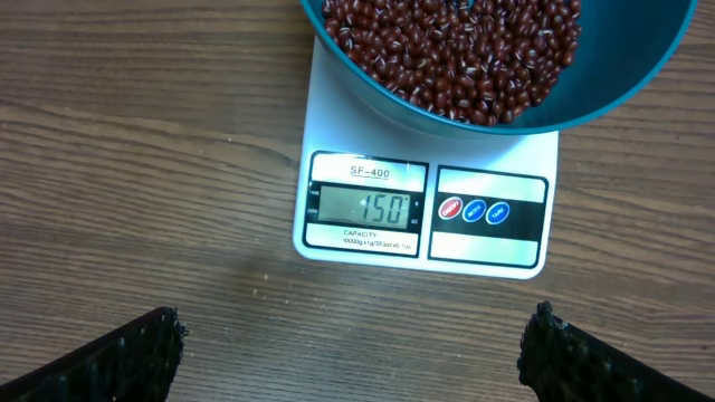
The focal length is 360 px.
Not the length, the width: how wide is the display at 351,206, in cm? About 2.0 cm
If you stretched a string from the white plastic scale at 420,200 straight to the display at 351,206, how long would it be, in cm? About 4.0 cm
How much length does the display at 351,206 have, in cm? About 5.1 cm
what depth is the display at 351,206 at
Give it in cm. About 21.0 cm
